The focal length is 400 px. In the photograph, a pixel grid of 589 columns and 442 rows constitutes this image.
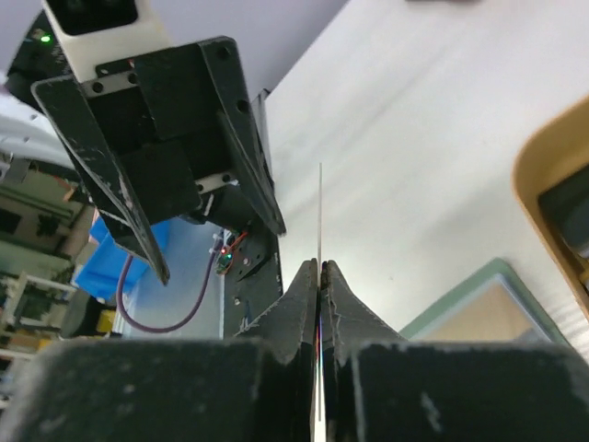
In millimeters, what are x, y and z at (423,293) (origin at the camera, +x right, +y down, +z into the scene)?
(103, 57, 309)

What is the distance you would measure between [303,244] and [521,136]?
0.845 ft

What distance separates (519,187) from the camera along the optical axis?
0.238 metres

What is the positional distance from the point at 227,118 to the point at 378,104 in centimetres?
26.8

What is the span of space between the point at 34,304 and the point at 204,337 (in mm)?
4661

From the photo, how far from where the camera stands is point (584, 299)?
0.188m

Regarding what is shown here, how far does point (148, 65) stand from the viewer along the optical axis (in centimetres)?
23.6

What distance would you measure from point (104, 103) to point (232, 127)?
75 mm

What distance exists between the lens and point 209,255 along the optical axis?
2.188 ft

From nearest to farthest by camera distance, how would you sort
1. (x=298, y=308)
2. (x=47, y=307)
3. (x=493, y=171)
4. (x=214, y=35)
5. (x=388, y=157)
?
(x=298, y=308) < (x=493, y=171) < (x=388, y=157) < (x=214, y=35) < (x=47, y=307)

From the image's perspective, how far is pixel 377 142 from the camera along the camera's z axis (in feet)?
1.422

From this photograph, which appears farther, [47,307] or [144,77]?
[47,307]

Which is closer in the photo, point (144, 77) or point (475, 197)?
point (144, 77)

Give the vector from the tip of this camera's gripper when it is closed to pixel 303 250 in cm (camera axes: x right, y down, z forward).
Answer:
(0.1, 1.7, 31.6)

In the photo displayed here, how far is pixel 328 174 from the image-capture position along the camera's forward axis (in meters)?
0.486

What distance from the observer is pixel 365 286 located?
363 mm

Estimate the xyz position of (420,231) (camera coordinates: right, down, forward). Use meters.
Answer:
(0.109, 0.009, 0.337)

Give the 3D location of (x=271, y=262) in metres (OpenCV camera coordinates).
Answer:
(-0.028, 0.053, 0.507)

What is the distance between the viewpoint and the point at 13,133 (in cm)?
44.8

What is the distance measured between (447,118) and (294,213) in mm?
223

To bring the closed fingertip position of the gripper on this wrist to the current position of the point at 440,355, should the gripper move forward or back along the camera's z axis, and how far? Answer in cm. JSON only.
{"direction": "back", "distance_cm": 11.7}

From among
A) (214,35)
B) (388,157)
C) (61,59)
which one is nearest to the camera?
(61,59)

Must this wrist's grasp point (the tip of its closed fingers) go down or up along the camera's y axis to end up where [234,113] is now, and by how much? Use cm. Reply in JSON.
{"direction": "up", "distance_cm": 8.1}

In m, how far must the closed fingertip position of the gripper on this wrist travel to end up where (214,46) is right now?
0.160

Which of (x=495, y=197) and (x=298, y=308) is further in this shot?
(x=495, y=197)

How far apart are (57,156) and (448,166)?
44.2 cm

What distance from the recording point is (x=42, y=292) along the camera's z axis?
4439mm
